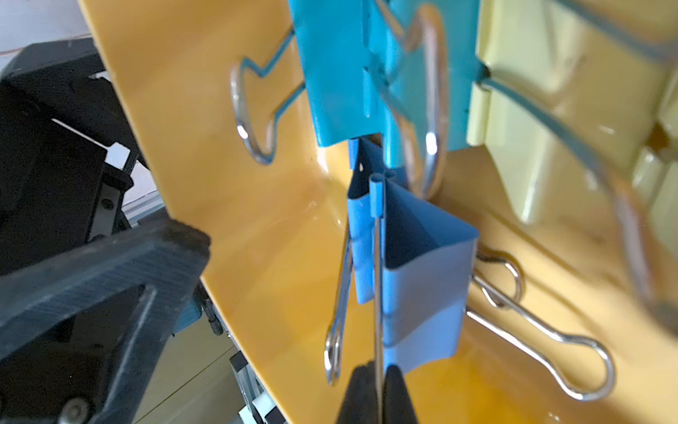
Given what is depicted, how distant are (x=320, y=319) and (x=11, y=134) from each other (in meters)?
0.13

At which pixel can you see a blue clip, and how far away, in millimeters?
[423, 281], 103 millimeters

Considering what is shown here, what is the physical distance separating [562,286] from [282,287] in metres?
0.11

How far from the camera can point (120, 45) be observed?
105mm

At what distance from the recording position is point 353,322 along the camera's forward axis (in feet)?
0.49

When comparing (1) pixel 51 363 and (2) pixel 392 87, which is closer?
(2) pixel 392 87

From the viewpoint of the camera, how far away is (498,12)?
0.227ft

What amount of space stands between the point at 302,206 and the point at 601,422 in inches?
4.99

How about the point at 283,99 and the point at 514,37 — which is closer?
the point at 514,37

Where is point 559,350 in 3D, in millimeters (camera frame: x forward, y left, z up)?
(109, -65, -38)

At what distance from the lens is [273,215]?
0.17 metres

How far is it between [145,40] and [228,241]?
0.252 ft

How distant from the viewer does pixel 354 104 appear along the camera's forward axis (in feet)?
0.33

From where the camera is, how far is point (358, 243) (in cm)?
11.2

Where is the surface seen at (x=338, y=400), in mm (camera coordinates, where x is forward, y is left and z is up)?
(140, -1, -60)

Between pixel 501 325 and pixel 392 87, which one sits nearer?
pixel 392 87

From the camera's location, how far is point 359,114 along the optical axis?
101 millimetres

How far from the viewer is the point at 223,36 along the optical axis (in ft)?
0.38
